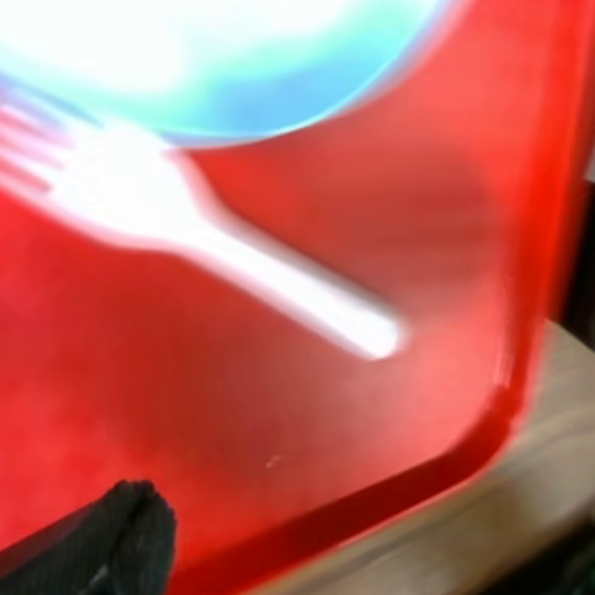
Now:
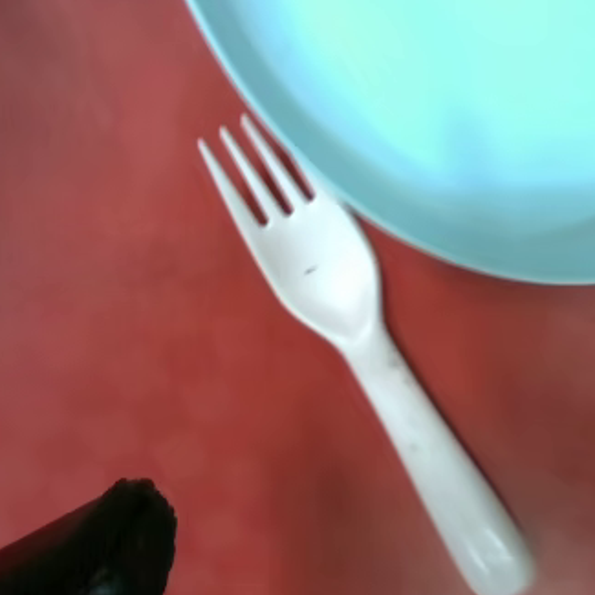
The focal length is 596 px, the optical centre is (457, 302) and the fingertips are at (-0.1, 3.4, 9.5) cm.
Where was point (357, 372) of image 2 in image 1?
[213, 256]
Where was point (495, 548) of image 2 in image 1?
[374, 320]
